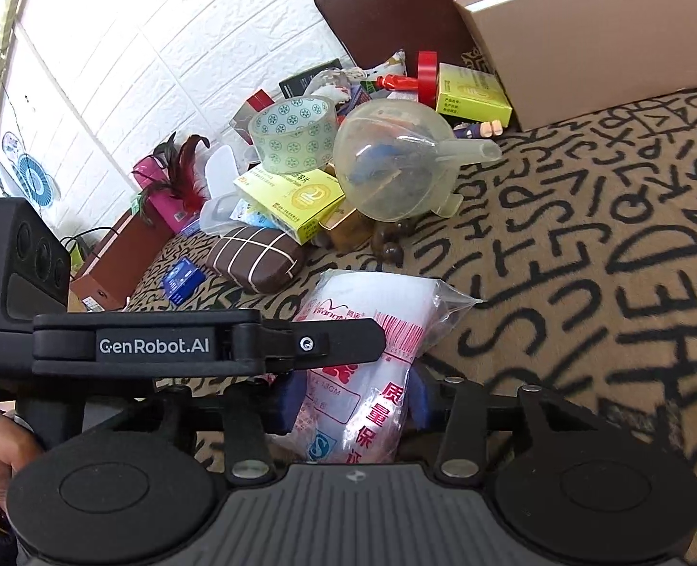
- Distance from camera to pixel <60, 231> minus distance to pixel <534, 256>: what is it? Round it.
- about 84 cm
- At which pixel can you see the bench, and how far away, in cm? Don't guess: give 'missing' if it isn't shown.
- missing
